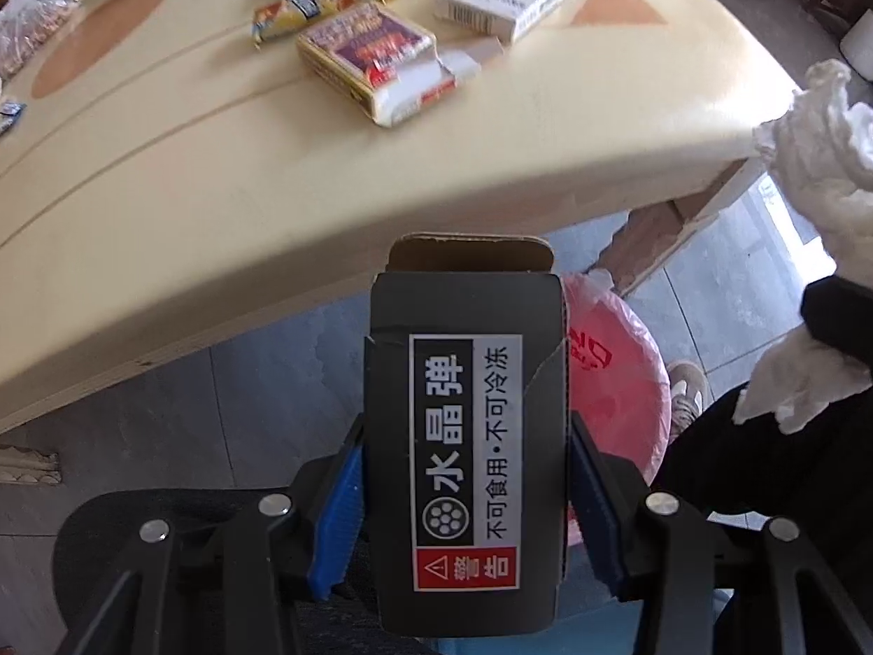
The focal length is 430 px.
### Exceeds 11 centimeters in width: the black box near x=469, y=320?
no

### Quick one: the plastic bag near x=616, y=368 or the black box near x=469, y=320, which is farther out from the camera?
Looks like the plastic bag.

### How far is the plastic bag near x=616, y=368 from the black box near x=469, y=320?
Somewhere around 14.7 inches.

